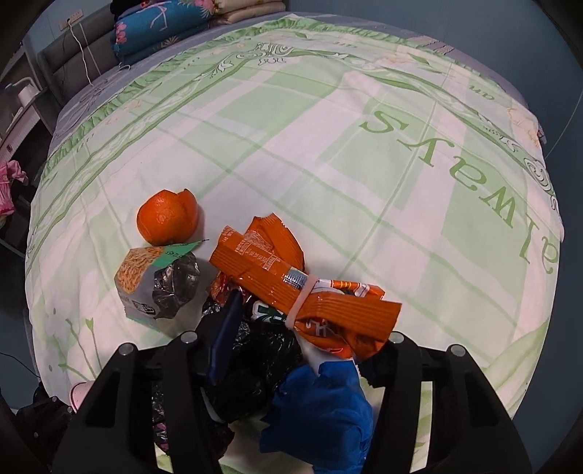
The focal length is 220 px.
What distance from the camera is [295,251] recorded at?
0.451ft

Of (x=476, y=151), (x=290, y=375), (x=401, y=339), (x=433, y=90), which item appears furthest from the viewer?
(x=433, y=90)

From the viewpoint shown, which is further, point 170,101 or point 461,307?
point 170,101

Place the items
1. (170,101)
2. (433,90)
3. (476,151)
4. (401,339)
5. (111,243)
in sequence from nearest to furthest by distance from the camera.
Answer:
(401,339) → (111,243) → (476,151) → (433,90) → (170,101)

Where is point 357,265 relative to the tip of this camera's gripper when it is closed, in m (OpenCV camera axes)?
(0.047, -0.015, 0.031)

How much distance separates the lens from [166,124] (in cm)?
28.3

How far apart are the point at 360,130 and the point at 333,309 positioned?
211 mm

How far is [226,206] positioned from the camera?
19.4cm

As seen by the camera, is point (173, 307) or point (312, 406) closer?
point (312, 406)

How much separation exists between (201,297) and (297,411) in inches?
4.13

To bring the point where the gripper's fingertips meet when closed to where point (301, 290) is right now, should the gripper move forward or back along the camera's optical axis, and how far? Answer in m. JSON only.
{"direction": "back", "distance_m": 0.018}

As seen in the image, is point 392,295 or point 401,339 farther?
point 392,295

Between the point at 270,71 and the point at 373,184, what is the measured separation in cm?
30.7

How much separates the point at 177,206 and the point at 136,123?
32.5 cm

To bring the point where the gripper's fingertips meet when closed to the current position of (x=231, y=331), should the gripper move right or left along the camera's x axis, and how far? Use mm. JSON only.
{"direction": "left", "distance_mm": 29}

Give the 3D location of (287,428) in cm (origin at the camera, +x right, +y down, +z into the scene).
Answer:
(-0.3, 10.3, 8.8)

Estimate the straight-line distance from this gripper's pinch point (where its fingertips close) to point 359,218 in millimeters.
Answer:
88

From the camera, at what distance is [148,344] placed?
5.29 inches

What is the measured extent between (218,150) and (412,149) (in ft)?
0.71

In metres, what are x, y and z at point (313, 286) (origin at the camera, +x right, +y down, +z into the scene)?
(0.011, 0.025, 0.112)

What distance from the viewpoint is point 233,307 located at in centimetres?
10.0

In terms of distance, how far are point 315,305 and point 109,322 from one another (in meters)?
0.19

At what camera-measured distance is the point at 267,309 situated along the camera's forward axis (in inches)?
4.55

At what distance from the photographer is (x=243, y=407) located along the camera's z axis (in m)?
0.10

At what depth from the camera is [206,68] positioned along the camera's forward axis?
15.23 inches

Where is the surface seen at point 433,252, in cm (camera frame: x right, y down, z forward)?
(11.5, 1.3, 15.7)

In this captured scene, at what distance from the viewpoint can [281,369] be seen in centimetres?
10.9
